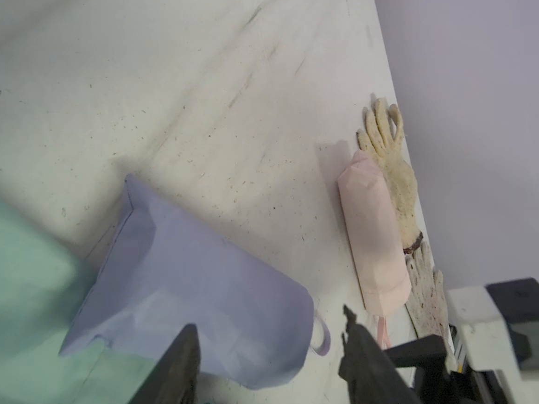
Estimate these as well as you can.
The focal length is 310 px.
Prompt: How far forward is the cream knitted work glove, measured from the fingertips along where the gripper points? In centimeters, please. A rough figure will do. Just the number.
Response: 35

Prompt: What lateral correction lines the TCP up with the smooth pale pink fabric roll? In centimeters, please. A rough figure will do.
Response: right: 10

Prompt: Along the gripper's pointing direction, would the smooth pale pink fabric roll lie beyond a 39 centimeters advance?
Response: no

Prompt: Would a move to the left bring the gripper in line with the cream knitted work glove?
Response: no

